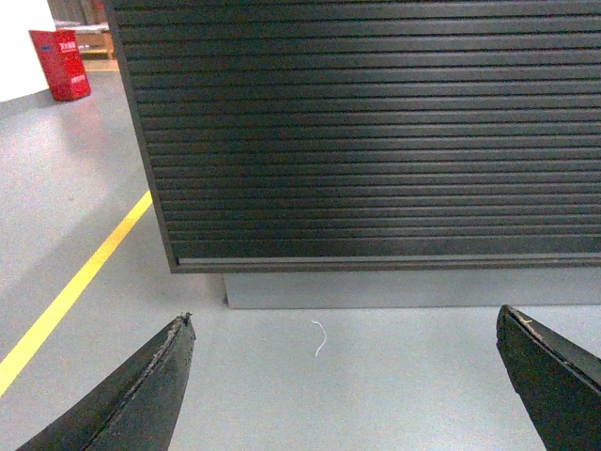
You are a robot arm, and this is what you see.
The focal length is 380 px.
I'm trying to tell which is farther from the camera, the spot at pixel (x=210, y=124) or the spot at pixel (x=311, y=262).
spot at pixel (x=311, y=262)
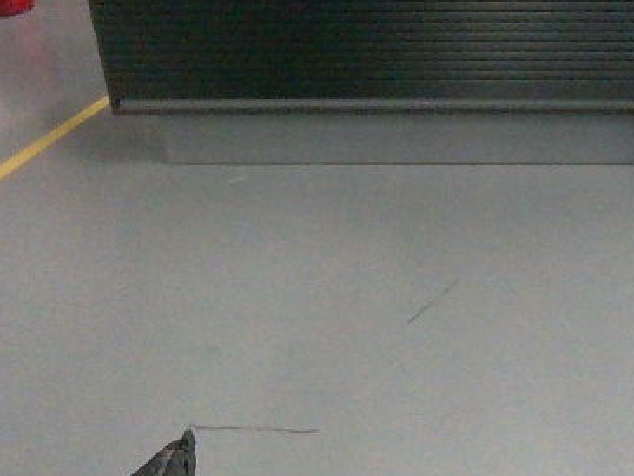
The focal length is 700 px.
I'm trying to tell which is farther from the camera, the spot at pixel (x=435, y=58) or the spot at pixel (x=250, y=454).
spot at pixel (x=435, y=58)
